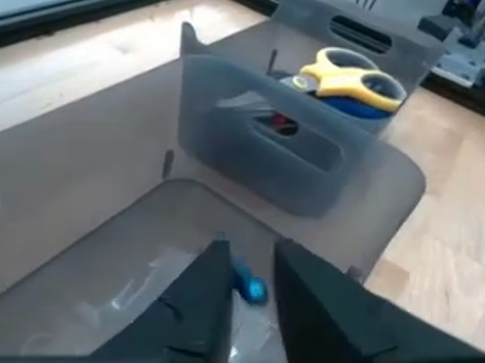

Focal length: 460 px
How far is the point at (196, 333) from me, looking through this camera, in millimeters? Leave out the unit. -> 63
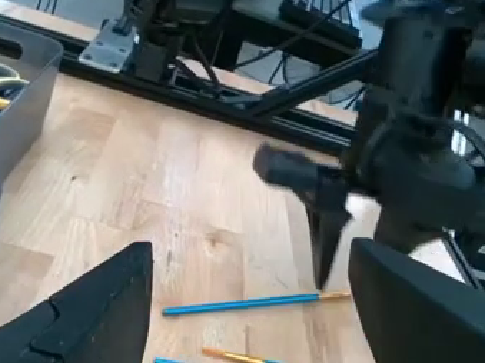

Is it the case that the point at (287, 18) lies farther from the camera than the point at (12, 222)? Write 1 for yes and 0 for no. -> 1
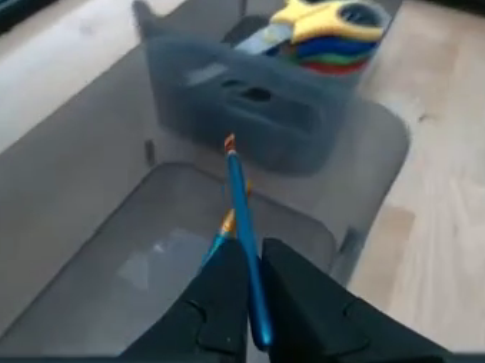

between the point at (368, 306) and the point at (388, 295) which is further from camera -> point at (388, 295)
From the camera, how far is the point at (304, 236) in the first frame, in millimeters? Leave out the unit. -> 284
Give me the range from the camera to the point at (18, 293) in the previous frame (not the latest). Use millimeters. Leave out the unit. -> 279
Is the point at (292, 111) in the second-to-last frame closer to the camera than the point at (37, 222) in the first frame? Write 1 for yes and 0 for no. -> 0
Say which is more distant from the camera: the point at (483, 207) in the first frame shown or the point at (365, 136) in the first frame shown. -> point at (483, 207) in the first frame shown
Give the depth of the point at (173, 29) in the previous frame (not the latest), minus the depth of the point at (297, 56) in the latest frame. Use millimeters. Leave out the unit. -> 204
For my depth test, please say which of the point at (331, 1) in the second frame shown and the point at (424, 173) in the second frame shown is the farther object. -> point at (331, 1) in the second frame shown
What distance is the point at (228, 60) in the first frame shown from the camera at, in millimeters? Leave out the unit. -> 263
